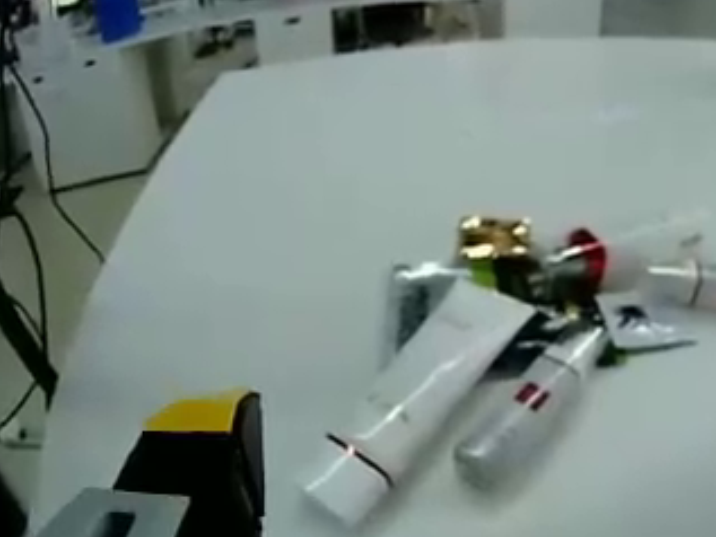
camera distance: the toppled skincare tubes seen at x=531, y=407 less than the surface at x=604, y=23? Answer yes or no. Answer: yes
How far away from the viewer does the surface at x=561, y=256 sit, in cm? Number only. Answer: 32.2
Is the surface at x=592, y=339 further away from the camera than the surface at x=507, y=468? Answer yes or no. Answer: yes
Check whether the surface at x=631, y=504 lies at a greater depth than the surface at x=222, y=222. Answer yes or no. Answer: no
Work out how far the surface at x=353, y=468 is from the camera's viewpoint. [cm] Number only. Answer: 22.6
